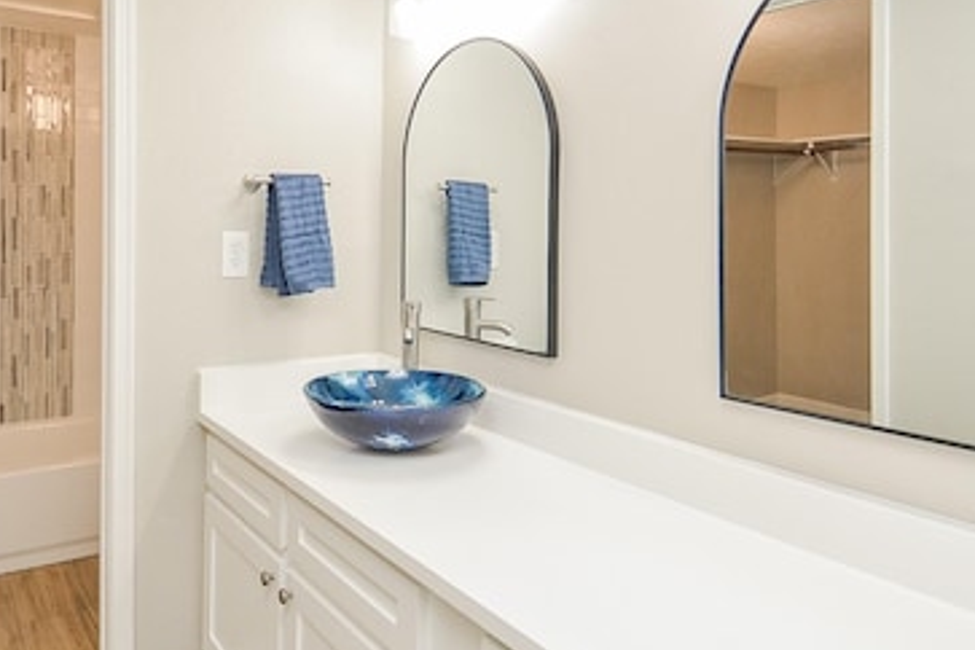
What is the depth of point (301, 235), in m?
2.191
